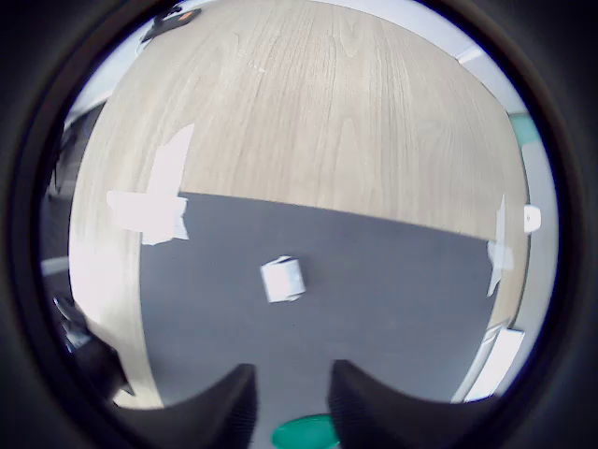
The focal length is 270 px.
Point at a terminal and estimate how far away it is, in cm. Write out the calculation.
Location: (282, 279)
Edges: (277, 259), (288, 301)
Apparent size = sqrt((288 - 277)^2 + (301 - 259)^2) = 43 px
Actual size: about 2.9 cm
Depth = focal length * actual size / apparent size = 270 * 2.9 / 43 = 18.2 cm
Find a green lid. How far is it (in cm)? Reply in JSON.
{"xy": [307, 432], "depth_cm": 18.4}
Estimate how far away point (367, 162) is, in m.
0.197
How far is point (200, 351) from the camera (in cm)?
17.3
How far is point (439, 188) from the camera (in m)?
0.208
